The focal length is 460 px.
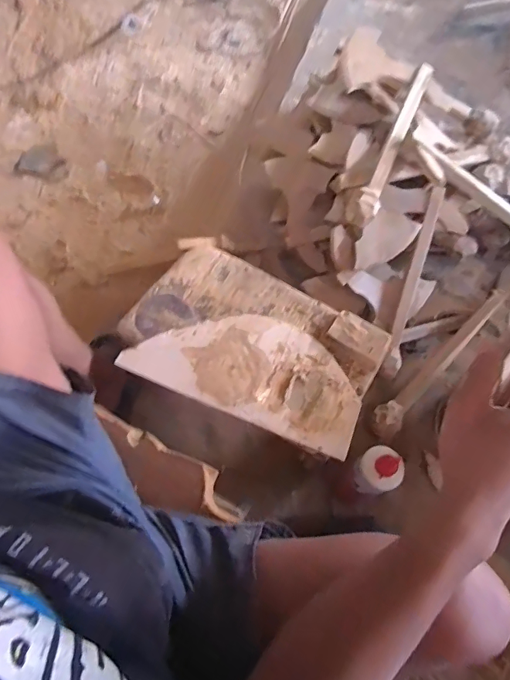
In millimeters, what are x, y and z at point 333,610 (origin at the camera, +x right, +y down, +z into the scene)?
(63, 218, 370)

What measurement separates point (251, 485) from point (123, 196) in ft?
2.666

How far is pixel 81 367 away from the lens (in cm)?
69.4

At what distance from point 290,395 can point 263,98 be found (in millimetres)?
1058

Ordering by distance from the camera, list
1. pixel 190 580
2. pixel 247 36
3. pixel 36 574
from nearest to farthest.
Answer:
pixel 36 574, pixel 190 580, pixel 247 36

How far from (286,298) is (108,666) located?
1.868ft

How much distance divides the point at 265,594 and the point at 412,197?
75.5 centimetres

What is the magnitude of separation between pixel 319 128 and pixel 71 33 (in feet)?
3.454

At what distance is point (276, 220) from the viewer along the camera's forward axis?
3.542 ft

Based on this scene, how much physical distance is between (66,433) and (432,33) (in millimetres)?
1686

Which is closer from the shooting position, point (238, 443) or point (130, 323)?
point (130, 323)

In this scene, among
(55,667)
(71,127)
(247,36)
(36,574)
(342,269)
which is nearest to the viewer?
(55,667)

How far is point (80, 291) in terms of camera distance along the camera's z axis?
40.23 inches

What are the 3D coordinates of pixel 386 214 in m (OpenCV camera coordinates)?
(0.254, -0.243, 0.887)

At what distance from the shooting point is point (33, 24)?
4.984 ft

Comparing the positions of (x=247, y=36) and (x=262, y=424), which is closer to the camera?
(x=262, y=424)

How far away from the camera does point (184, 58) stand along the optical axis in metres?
1.472

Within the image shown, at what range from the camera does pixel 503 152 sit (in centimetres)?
89.0

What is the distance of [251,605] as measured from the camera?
1.405 feet

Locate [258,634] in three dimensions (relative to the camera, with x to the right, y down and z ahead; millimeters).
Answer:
(3, 259, 404)

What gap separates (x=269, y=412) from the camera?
0.694 meters

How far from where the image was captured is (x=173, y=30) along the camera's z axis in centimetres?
155.1

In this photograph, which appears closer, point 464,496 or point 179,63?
point 464,496
